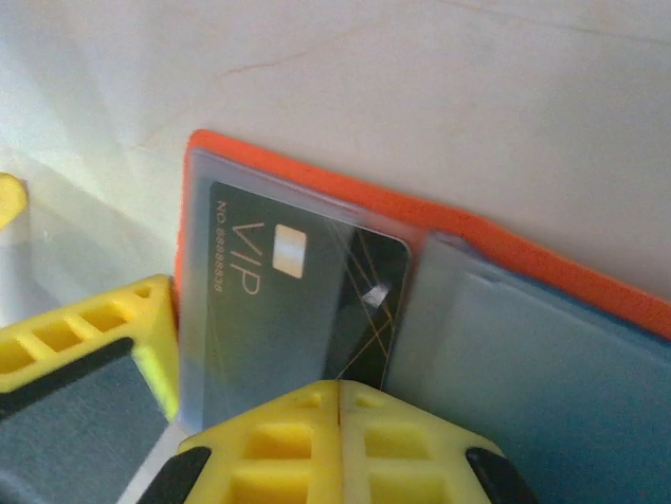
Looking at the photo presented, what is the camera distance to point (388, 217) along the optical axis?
0.083 m

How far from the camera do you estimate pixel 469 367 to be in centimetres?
7.9

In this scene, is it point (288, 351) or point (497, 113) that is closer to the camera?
point (497, 113)

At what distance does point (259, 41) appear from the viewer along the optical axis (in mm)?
93

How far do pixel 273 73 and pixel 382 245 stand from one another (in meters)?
0.046

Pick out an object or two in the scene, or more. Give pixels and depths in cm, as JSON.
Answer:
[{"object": "black credit card", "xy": [276, 305], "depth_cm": 10.2}]

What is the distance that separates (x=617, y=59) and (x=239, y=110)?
0.251 feet

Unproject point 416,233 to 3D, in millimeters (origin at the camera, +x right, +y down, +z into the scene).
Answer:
(15, -4, 79)

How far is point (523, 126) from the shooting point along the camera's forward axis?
0.228 feet

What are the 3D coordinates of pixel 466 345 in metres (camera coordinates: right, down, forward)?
(0.024, 0.018, 0.078)

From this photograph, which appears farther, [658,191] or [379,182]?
[379,182]

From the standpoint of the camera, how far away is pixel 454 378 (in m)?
0.081

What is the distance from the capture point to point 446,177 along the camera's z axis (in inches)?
3.09

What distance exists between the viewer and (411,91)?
3.06 inches

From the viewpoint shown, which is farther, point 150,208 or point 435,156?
point 150,208

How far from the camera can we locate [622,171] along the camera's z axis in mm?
64

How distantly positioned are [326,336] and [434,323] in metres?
0.026
